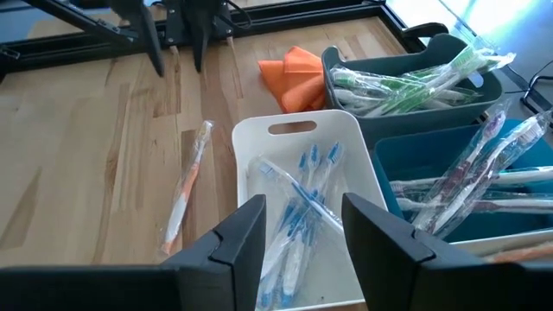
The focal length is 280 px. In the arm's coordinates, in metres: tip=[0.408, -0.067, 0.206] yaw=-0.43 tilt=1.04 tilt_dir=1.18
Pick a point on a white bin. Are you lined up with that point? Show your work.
White bin: pixel (331, 289)
Going straight down, the gripper lands at: (308, 307)
Offset right in the image ~ 0.023 m
Offset up in the image ~ 0.014 m
Image right, in the arm's axes = (cos(yaw), sin(yaw)) = (cos(-0.43), sin(-0.43)) = (0.909, -0.417)
Image up, in the arm's axes = (-sin(yaw), cos(yaw)) = (0.417, 0.909)
Move = offset right * image right + offset up * image up = 0.023 * (0.909, -0.417) + 0.014 * (0.417, 0.909) = (0.027, 0.003) m
Goal = tip + move = (0.408, -0.067) + (0.027, 0.003) = (0.435, -0.064) m
Length of the move = sqrt(0.027**2 + 0.003**2) = 0.027 m
Lined up (within 0.02 m)? 0.027 >= 0.02, so no
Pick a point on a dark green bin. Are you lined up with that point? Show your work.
Dark green bin: pixel (384, 126)
Going straight down, the gripper lands at: (308, 307)
Offset right in the image ~ 0.096 m
Offset up in the image ~ 0.168 m
Image right, in the arm's axes = (cos(yaw), sin(yaw)) = (cos(-0.43), sin(-0.43)) = (0.909, -0.417)
Image up, in the arm's axes = (-sin(yaw), cos(yaw)) = (0.417, 0.909)
Move = offset right * image right + offset up * image up = 0.096 * (0.909, -0.417) + 0.168 * (0.417, 0.909) = (0.157, 0.113) m
Goal = tip + move = (0.408, -0.067) + (0.157, 0.113) = (0.565, 0.046) m
Length of the move = sqrt(0.157**2 + 0.113**2) = 0.193 m
Lined up (within 0.02 m)? 0.193 >= 0.02, so no
